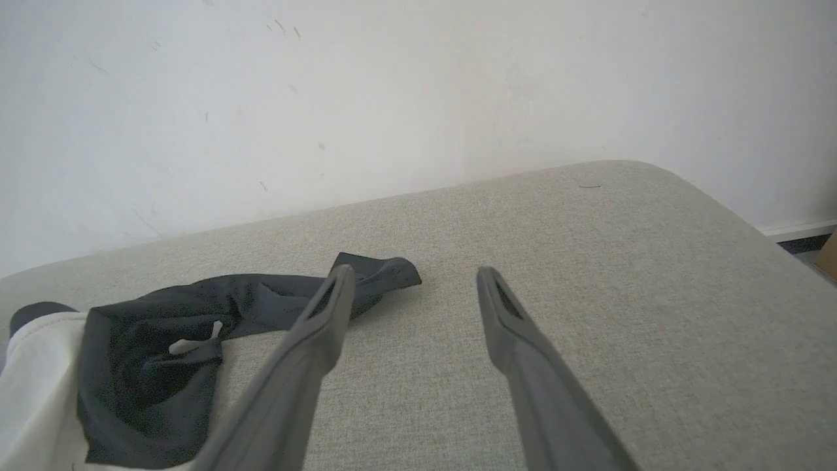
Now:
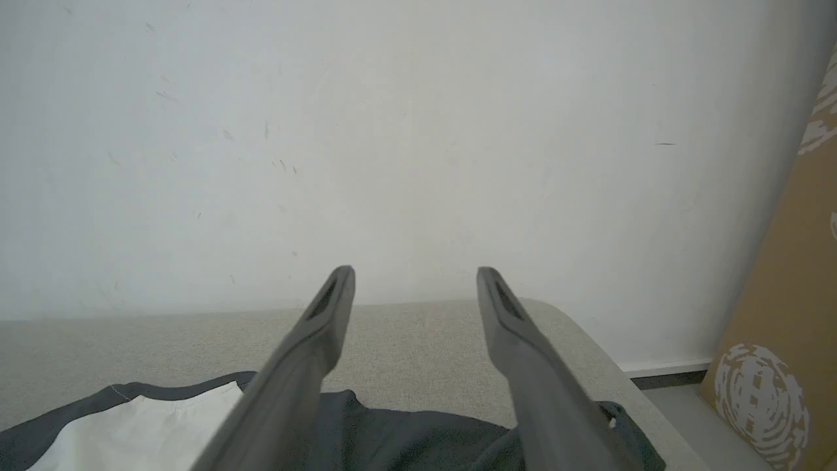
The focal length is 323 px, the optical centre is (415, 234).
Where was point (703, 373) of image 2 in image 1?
[826, 237]
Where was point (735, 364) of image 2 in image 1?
out of view
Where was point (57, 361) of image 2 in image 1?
[97, 289]
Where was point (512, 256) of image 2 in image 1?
[591, 111]
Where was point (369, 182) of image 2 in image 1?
[392, 33]
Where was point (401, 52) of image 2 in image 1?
out of view
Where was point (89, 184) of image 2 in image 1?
[83, 101]
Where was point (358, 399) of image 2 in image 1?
[419, 293]
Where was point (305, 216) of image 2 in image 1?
[322, 96]
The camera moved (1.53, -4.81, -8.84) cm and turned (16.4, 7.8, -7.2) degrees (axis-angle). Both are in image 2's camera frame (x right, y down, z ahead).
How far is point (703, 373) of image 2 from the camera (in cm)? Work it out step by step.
Match in image 1: (826, 237)
Lens distortion: too large to triangulate
Depth by eye ≈ 71.1 cm
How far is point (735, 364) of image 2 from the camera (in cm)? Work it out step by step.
Match in image 1: out of view, so can't triangulate
Depth by eye ≈ 61.3 cm
